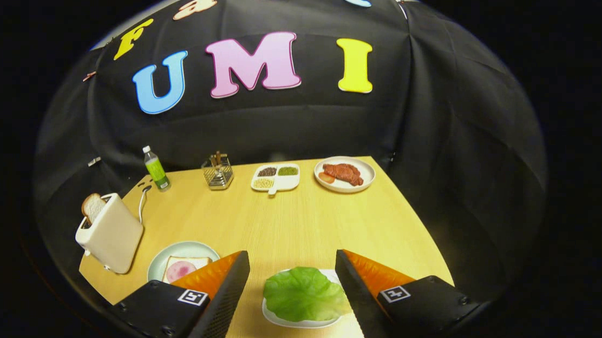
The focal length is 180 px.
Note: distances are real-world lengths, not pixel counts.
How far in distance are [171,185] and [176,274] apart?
0.536 meters

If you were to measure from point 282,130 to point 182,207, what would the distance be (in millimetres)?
519

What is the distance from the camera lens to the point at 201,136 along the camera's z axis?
0.700 m

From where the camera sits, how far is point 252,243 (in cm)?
35.6

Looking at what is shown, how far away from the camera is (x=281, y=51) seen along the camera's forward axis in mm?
546

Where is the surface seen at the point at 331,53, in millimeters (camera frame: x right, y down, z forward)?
(125, -537, 564)

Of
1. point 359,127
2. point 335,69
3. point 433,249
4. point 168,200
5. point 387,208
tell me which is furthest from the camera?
point 359,127

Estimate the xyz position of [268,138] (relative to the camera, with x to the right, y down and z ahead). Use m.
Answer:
(-0.138, -0.150, 0.740)

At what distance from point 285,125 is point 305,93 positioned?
175mm

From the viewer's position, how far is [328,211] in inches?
17.50

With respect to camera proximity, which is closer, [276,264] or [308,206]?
[276,264]

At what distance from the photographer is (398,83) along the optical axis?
0.639 m

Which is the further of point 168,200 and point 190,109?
point 190,109

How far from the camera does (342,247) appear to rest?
0.331 metres

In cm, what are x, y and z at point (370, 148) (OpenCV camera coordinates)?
(33.2, -11.8, 80.8)

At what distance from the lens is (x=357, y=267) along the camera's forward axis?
10.2 cm

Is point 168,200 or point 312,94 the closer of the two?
point 168,200

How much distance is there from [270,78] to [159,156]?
0.712 metres

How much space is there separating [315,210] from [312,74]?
57.7 cm

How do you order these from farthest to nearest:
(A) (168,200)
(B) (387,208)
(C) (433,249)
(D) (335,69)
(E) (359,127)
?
(E) (359,127), (D) (335,69), (A) (168,200), (B) (387,208), (C) (433,249)

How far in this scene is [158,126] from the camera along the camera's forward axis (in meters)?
0.639

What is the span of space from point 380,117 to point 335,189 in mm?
484

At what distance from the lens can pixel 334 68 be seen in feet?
1.971
